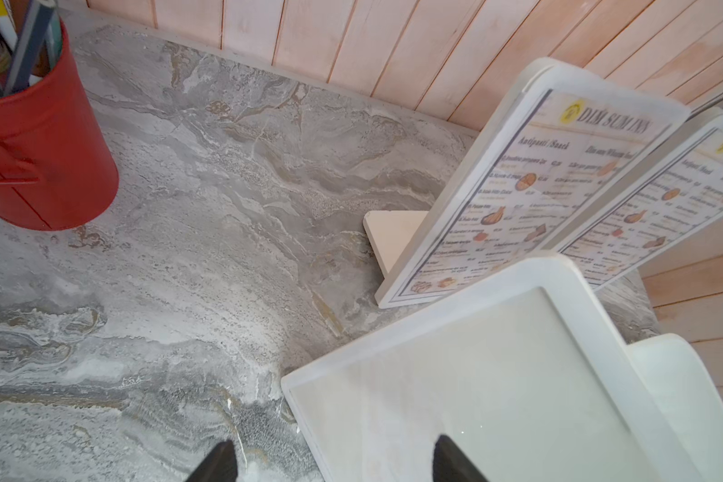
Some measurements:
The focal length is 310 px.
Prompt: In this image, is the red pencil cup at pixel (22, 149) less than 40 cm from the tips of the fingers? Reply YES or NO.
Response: YES.

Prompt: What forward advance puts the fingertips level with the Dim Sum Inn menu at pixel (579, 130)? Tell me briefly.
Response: Around 15.0 cm to go.

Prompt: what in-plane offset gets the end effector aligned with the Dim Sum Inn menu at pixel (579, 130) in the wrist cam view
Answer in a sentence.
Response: Move 15.6 cm to the right and 7.9 cm up to align with the Dim Sum Inn menu at pixel (579, 130).

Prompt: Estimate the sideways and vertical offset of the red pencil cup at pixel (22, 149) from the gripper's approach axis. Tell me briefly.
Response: You'd move 17.5 cm to the left and 7.1 cm up.

